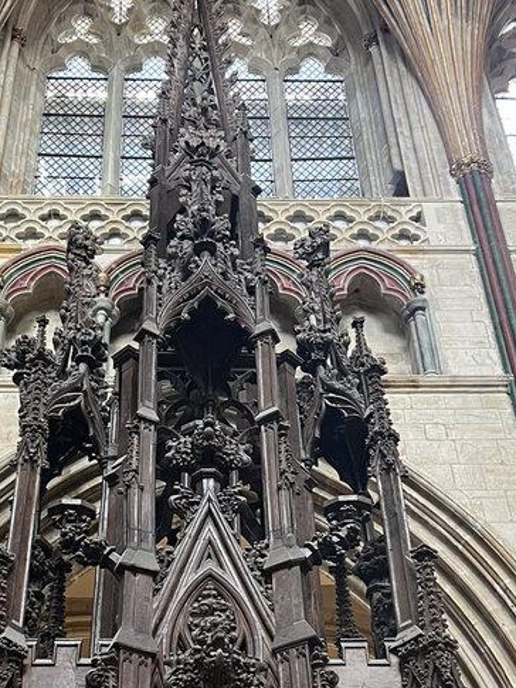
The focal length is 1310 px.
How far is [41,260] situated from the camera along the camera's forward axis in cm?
1036

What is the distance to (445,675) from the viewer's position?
4.92 metres

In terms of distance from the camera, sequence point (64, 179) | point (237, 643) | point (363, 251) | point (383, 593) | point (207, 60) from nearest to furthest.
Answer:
1. point (237, 643)
2. point (383, 593)
3. point (207, 60)
4. point (363, 251)
5. point (64, 179)

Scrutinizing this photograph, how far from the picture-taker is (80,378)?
251 inches

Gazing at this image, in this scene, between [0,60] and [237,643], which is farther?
[0,60]

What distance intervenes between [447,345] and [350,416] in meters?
3.48

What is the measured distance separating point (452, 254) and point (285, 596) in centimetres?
597

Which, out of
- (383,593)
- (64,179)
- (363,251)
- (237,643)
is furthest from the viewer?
(64,179)

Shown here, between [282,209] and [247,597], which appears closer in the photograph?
[247,597]

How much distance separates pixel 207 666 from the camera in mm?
4641

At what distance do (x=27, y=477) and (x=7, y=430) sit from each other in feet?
10.7

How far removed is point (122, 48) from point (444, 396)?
269 inches

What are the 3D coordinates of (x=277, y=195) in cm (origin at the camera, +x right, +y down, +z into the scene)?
(17, -138, 1254)

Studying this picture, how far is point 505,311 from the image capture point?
10.0 meters

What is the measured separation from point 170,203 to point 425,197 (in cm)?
428

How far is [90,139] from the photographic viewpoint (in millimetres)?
13442

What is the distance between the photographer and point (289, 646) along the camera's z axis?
16.0 ft

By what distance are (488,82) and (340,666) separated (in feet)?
31.8

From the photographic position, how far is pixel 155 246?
7.15m

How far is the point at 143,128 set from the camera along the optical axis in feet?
44.3

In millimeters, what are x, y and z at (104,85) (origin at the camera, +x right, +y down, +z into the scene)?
(-1637, -2717, 14197)

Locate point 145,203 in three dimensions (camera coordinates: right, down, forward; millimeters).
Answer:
(-949, -1167, 11158)

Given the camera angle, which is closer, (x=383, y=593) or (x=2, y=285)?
(x=383, y=593)
